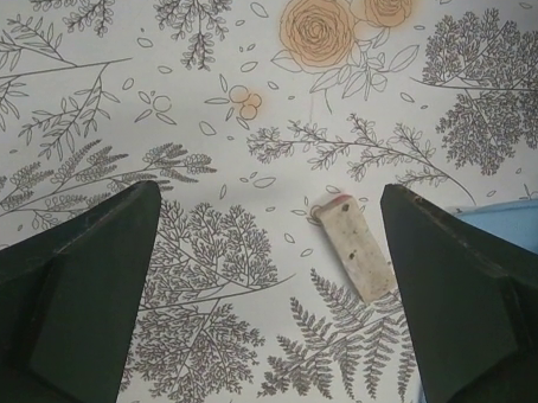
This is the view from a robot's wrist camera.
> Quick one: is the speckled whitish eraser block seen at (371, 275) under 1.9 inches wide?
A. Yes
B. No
A. Yes
